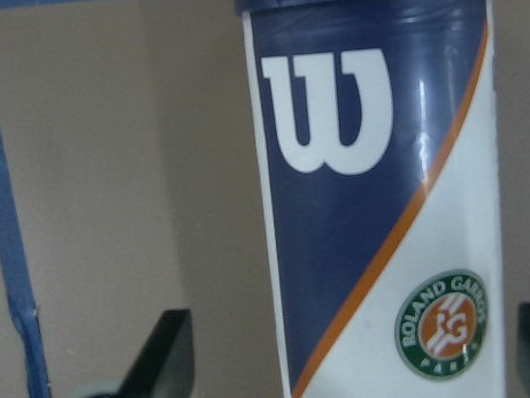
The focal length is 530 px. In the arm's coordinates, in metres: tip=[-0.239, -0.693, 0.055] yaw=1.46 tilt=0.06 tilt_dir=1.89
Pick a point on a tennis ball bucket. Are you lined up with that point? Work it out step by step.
Tennis ball bucket: pixel (369, 40)
Spot straight below the gripper: (351, 318)
Error right in the picture ≈ 0.003 m
Error up in the picture ≈ 0.081 m
Picture right, in the arm's axes = (cos(yaw), sin(yaw)) = (cos(1.46), sin(1.46)) = (0.111, 0.994)
Picture up, in the arm's axes = (-sin(yaw), cos(yaw)) = (-0.994, 0.111)
Move = error right × picture right + error up × picture up = 0.003 × (0.111, 0.994) + 0.081 × (-0.994, 0.111) = (-0.080, 0.012) m
New position = tip + move = (-0.239, -0.693) + (-0.080, 0.012) = (-0.319, -0.681) m
Length of the move = √((-0.080)² + 0.012²) = 0.081 m
Lined up (within 0.02 m)? 0.081 ≥ 0.02, so no
